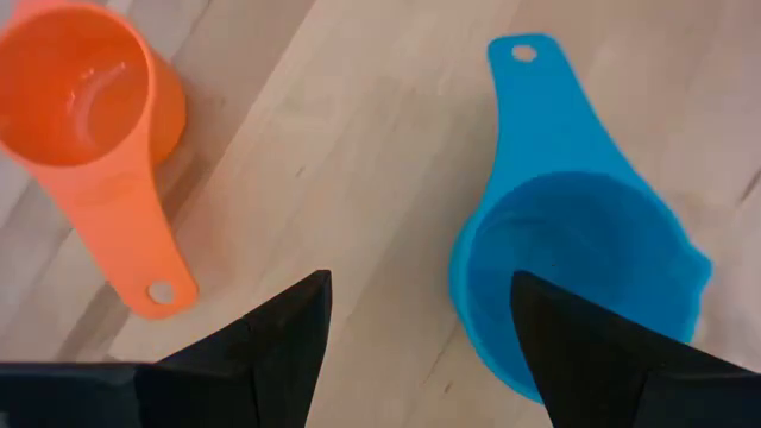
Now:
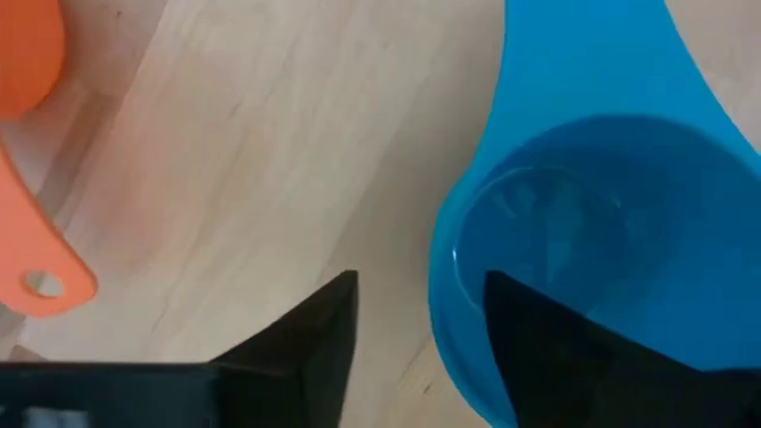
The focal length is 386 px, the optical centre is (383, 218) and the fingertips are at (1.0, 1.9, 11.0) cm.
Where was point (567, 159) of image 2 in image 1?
[544, 206]
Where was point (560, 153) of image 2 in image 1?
[539, 201]
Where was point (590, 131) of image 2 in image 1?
[556, 183]
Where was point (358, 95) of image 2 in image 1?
[391, 163]
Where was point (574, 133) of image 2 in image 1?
[546, 184]
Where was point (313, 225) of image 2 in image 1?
[355, 259]
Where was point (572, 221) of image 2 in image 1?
[547, 252]
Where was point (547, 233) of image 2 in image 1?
[534, 260]
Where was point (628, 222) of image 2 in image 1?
[583, 251]
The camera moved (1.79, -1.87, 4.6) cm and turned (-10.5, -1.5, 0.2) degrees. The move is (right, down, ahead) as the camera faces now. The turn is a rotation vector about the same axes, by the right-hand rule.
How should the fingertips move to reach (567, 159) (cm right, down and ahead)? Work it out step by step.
Match in image 1: (544, 206)
Lens distortion: small
With the camera's turn undone = (544, 206) rotated by (10.5, 1.5, -0.2) degrees = (560, 133)
Disparity in y = 133 - 159 = -26 px
Pixels from centre = 133 - 218 = -85 px
Depth = (focal length * move down - pixels from centre * move ahead) / disparity = (386 * (-1.87) - (-85) * 4.6) / (-26) = (-721.82 - (-391)) / (-26) = -330.82 / (-26) = 12.7 cm
Right of the camera = (x - centre x) * depth / focal length = (567 - 383) * 12.7 / 386 = 6.1 cm
Down from the camera = (y - centre y) * depth / focal length = (159 - 218) * 12.7 / 386 = -1.9 cm
Offset = (right, down, depth) - fingertips = (6.1, -1.9, 12.7) - (1.0, 1.9, 11.0) = (5.1, -3.8, 1.7) cm
If I closed now, would that point be between the fingertips? no
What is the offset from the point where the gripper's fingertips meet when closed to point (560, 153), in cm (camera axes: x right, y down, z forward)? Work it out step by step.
Match in image 1: (539, 201)
Lens distortion: small
With the camera's turn undone = (539, 201) rotated by (10.5, 1.5, -0.2) degrees = (555, 128)
Disparity in y = 128 - 153 = -25 px
Pixels from centre = 128 - 218 = -90 px
Depth = (focal length * move down - pixels from centre * move ahead) / disparity = (386 * (-1.87) - (-90) * 4.6) / (-25) = (-721.82 - (-414)) / (-25) = -307.82 / (-25) = 12.3 cm
Right of the camera = (x - centre x) * depth / focal length = (560 - 383) * 12.3 / 386 = 5.6 cm
Down from the camera = (y - centre y) * depth / focal length = (153 - 218) * 12.3 / 386 = -2.1 cm
Offset = (right, down, depth) - fingertips = (5.6, -2.1, 12.3) - (1.0, 1.9, 11.0) = (4.6, -4.0, 1.3) cm
If I closed now, would that point be between the fingertips? no
